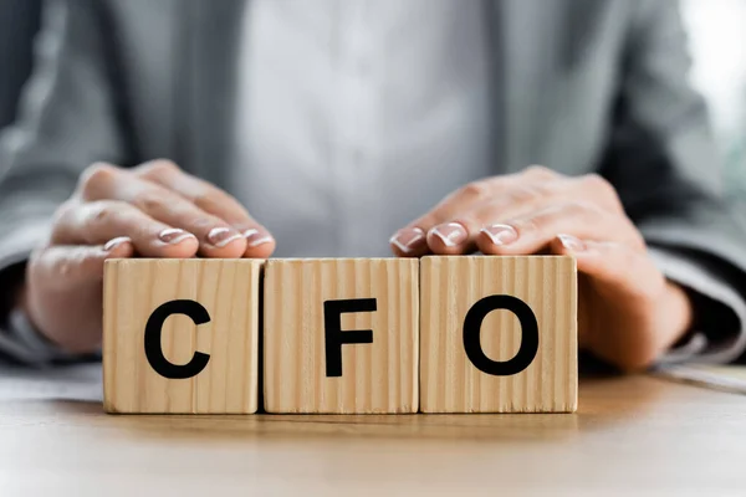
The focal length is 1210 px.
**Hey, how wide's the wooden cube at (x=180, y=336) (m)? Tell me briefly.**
A grasp on the wooden cube at (x=180, y=336) requires a jaw opening of about 0.054 m.

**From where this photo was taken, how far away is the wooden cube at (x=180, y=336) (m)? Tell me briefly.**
The camera sees the wooden cube at (x=180, y=336) at a depth of 0.382 m.

